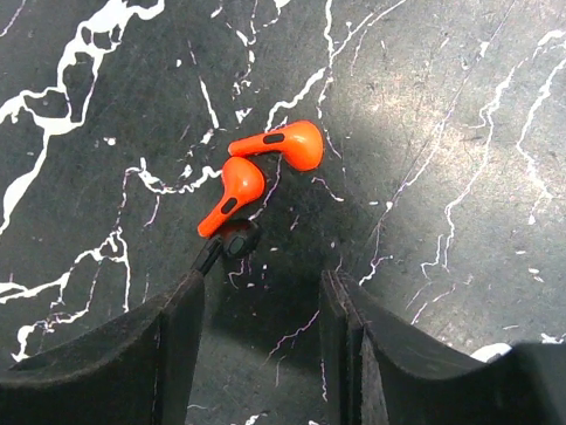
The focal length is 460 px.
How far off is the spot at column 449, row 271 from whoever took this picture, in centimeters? 16.1 cm, roughly.
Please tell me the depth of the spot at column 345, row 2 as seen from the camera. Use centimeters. About 15.5 cm from the camera.
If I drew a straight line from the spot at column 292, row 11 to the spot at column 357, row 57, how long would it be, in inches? The distance is about 1.1 in.
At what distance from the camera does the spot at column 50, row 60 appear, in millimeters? 175 mm from the camera.
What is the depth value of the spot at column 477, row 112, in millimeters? 153 mm or so.
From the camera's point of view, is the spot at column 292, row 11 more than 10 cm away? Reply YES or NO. YES
